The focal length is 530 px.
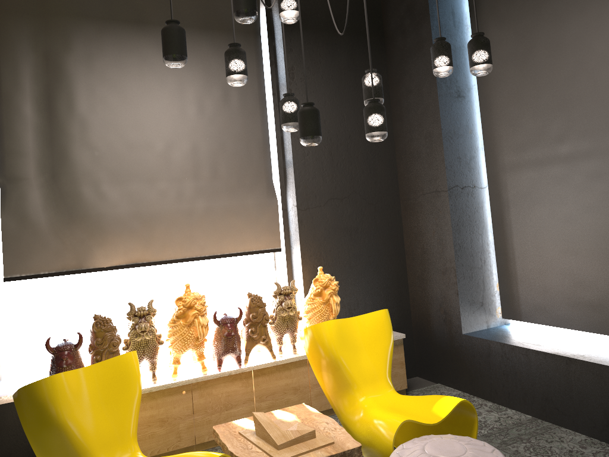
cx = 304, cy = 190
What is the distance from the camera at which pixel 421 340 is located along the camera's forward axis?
16.1 ft

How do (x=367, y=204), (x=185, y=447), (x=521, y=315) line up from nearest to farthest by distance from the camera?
1. (x=185, y=447)
2. (x=521, y=315)
3. (x=367, y=204)

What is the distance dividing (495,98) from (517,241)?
1227mm

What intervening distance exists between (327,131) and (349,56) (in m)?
0.78

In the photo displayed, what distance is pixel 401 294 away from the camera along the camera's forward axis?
499 centimetres

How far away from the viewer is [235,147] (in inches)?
183

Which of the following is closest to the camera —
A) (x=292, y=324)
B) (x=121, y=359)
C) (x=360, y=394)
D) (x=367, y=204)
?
(x=121, y=359)

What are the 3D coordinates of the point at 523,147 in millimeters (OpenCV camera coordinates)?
(1780, -345, 4272)

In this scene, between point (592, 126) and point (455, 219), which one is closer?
point (592, 126)

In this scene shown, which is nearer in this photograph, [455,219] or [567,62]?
[567,62]

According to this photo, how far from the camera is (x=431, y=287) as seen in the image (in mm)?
4732

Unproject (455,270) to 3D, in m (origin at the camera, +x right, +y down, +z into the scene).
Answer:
(1.27, 0.68, 4.44)

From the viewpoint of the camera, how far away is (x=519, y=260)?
14.3ft

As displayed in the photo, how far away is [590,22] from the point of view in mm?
3705

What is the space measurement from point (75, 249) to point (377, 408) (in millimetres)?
2500

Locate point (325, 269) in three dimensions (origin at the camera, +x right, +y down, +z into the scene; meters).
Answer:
(0.19, 0.70, 4.67)

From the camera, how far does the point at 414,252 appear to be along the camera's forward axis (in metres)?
4.93

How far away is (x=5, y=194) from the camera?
3834mm

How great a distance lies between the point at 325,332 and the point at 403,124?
2347 millimetres

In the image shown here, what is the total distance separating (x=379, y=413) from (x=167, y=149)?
2633 mm

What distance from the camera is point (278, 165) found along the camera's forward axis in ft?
15.7

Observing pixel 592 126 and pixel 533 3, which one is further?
pixel 533 3

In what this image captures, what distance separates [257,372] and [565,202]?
263cm
